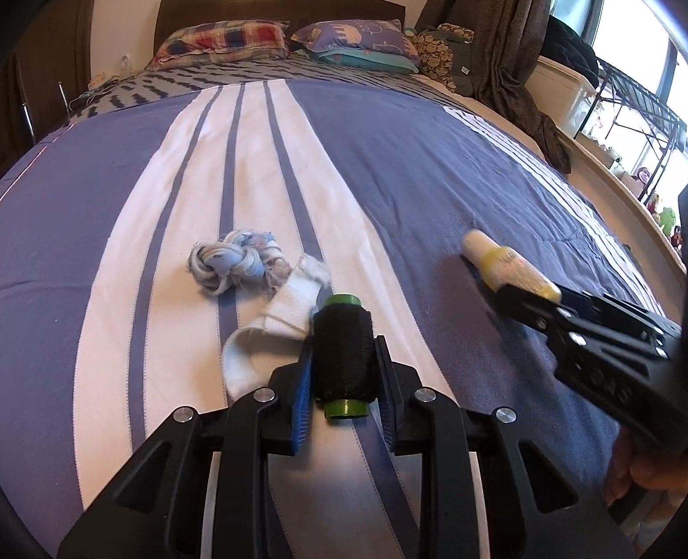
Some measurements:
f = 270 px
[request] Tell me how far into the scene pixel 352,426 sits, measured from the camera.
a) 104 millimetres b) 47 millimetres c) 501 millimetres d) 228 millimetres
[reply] a
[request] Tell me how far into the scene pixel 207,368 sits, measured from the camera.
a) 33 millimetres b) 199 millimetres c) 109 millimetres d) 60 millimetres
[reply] c
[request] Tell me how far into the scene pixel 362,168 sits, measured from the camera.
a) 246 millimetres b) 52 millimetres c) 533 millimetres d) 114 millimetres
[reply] a
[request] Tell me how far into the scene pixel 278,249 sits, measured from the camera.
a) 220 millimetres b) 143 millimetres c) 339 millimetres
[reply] b
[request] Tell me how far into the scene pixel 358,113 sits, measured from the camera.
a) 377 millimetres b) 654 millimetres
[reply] a
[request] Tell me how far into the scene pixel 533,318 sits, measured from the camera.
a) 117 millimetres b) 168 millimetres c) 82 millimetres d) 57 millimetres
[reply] a
